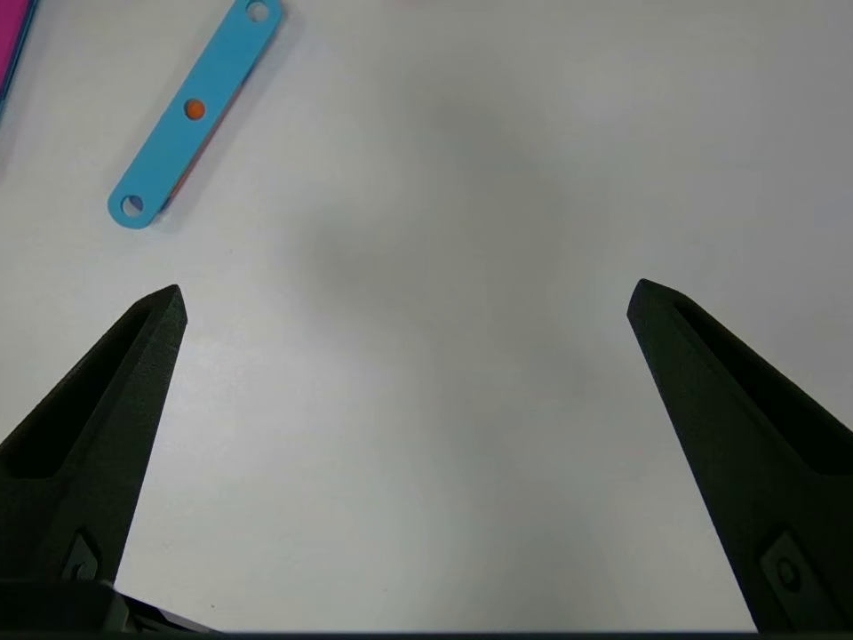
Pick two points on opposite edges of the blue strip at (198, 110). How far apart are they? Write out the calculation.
Physical size: about 2.1 cm
Edge pixels: (175, 96), (217, 123)
Size in the image = sqrt((217 - 175)^2 + (123 - 96)^2) = 50 px
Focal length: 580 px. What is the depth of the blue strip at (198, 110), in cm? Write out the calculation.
Distance = focal length * physical size / size in the image = 580 * 2.1 / 50 = 24.4 cm
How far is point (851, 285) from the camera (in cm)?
30.3
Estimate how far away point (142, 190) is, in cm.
25.1
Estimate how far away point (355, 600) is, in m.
0.294
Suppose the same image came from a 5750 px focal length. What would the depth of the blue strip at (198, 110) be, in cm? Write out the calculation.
Distance = focal length * physical size / size in the image = 5750 * 2.1 / 50 = 241.5 cm
